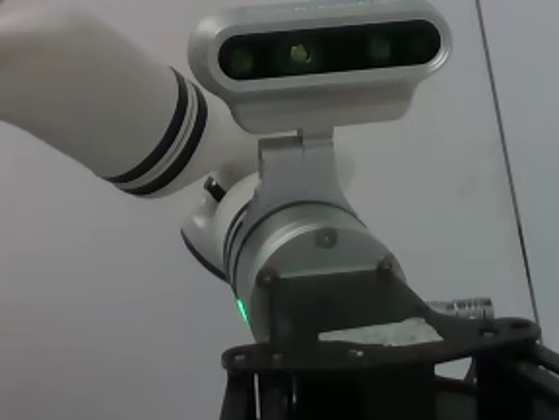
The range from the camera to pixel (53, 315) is 83.4 cm.
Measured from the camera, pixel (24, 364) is 84.0 cm away.
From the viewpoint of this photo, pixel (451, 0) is 81.2 cm away.
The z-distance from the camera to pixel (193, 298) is 83.5 cm.
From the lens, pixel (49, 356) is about 83.9 cm away.
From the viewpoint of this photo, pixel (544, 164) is 84.7 cm away.
